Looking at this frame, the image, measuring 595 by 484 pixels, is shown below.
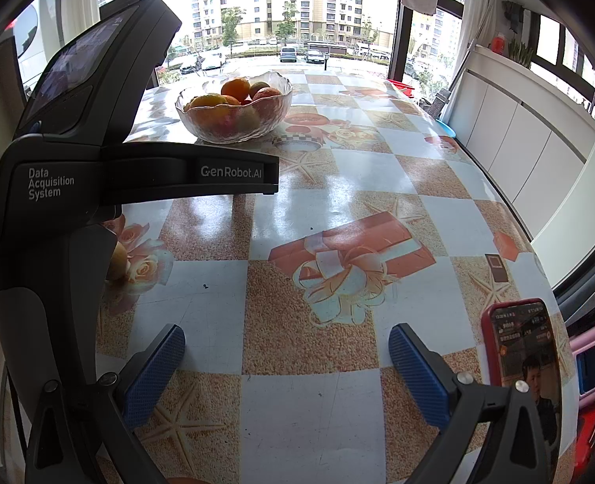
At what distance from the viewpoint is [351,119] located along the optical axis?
0.893 feet

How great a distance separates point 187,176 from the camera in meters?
0.077

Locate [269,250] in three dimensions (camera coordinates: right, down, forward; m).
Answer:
(-0.017, 0.005, 0.143)

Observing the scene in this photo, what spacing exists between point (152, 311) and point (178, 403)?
5.4 centimetres

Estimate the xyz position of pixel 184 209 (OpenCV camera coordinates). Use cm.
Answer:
(-8.3, -2.5, 16.4)

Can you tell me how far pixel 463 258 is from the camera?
0.144 metres

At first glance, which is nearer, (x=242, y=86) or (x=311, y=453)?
(x=311, y=453)

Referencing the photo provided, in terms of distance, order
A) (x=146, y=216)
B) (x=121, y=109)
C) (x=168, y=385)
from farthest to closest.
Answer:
(x=146, y=216) → (x=168, y=385) → (x=121, y=109)

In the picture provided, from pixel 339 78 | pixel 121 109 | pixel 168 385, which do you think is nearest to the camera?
pixel 121 109

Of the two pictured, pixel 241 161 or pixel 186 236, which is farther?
pixel 186 236

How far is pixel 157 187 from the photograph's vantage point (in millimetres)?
67

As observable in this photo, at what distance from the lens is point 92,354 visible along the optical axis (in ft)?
0.221

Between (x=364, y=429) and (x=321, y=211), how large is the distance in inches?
5.29

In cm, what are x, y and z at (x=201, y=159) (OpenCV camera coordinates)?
(-3.4, -3.0, 7.9)

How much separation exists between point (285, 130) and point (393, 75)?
5.541 feet

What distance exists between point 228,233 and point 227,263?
0.90 inches

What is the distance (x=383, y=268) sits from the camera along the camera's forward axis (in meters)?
0.137

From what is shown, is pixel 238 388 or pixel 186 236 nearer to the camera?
pixel 238 388

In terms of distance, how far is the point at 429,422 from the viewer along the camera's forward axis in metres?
0.059

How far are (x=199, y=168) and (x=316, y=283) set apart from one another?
0.276ft

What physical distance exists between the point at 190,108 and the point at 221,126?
4.1 centimetres

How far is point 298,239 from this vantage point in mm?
149

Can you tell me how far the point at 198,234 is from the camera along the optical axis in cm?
14.9
